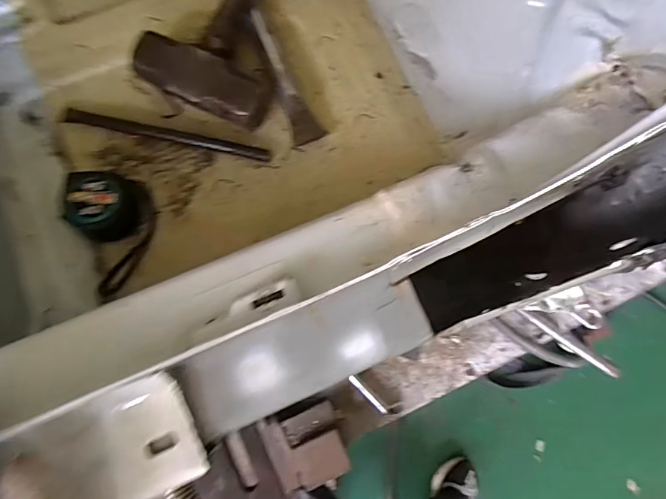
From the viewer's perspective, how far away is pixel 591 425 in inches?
48.02

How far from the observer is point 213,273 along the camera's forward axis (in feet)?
1.064

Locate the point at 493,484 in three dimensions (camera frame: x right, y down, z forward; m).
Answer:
(0.456, 0.668, 1.209)

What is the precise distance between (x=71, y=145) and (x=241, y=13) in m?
0.225

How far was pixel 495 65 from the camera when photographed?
1.458 ft

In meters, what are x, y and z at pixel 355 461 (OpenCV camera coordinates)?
(0.063, 0.585, 1.172)

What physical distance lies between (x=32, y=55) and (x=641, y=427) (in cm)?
160.6

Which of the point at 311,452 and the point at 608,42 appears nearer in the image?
the point at 608,42

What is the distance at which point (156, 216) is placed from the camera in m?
0.433

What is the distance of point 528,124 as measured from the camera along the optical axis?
0.354 metres

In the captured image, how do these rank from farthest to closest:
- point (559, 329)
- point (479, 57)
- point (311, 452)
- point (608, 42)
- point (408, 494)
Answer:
point (408, 494), point (559, 329), point (311, 452), point (479, 57), point (608, 42)

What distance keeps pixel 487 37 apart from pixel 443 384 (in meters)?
0.544

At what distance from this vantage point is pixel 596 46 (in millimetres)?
376

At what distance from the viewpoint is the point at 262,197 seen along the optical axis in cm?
43.6

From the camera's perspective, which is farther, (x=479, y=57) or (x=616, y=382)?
(x=616, y=382)

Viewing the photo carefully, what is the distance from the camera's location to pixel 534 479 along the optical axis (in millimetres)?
1213

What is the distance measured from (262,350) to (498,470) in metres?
1.191

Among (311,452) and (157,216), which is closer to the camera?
(157,216)

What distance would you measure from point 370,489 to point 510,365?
1.741 ft

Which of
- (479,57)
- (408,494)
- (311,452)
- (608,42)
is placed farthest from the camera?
(408,494)

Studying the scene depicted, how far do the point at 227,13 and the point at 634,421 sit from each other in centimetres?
146.2

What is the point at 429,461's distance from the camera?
47.40 inches

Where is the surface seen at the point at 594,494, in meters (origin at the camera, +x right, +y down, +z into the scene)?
(0.743, 0.696, 1.210)
